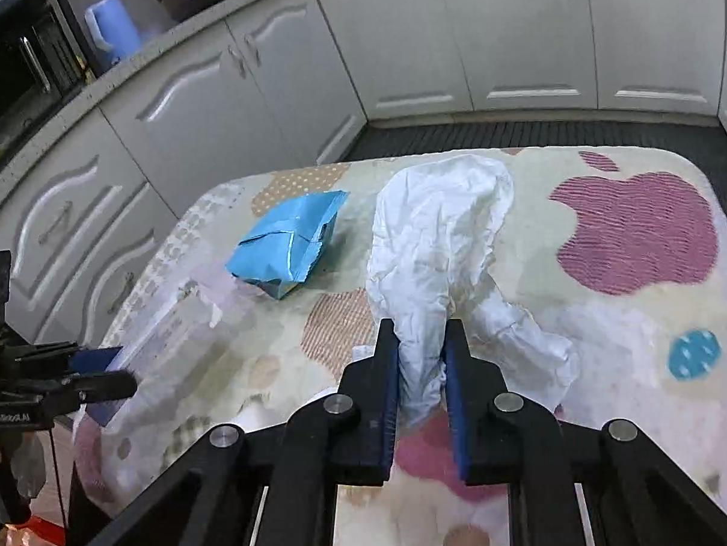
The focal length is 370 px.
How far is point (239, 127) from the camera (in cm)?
90.2
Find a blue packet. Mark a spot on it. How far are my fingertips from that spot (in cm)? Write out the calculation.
Where the fingertips would meet: at (415, 341), depth ≈ 12.9 cm
Blue packet: at (277, 254), depth ≈ 24.1 cm
Forward = object depth − fingertip depth = 24.1 − 12.9 = 11.2 cm
Right of the fingertips ≈ -9.3 cm
Down from the fingertips ≈ -2.6 cm
Distance = √(forward² + right² + down²) = √(11.2² + (-9.3)² + (-2.6)²) = 14.8 cm
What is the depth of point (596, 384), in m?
0.162
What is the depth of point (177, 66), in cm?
69.4
